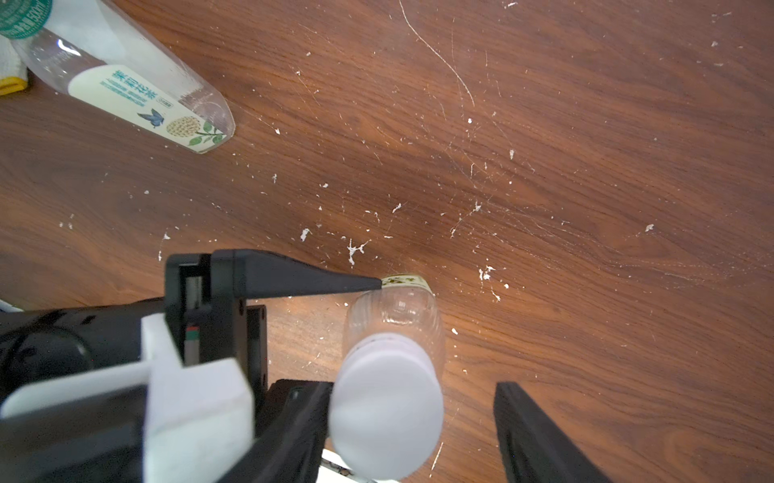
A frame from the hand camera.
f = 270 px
the labelled bottle seen at (82, 46) z-depth (centimetres) = 18
the white bottle cap seen at (385, 411) depth estimate (centimetres) = 8
the labelled bottle seen at (82, 46) sideways distance from gripper (centimetres; positive means right) = -21
EE-frame vertical error the labelled bottle seen at (82, 46) (centimetres; use signs: + is up) = 12
